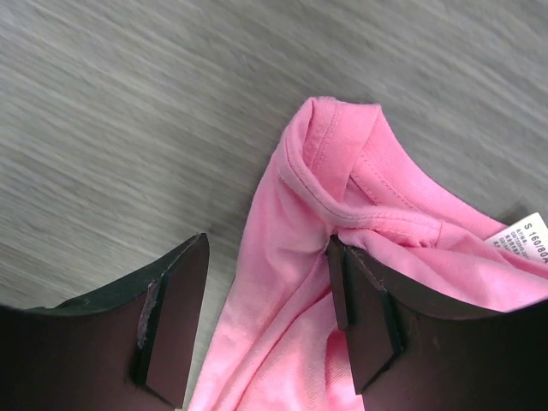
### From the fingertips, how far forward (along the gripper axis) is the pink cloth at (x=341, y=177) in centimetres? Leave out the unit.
1.7

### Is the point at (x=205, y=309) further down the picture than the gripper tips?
yes

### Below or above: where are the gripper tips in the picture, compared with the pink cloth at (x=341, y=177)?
below

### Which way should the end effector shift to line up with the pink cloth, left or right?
right

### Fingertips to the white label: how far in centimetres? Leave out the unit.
11.6

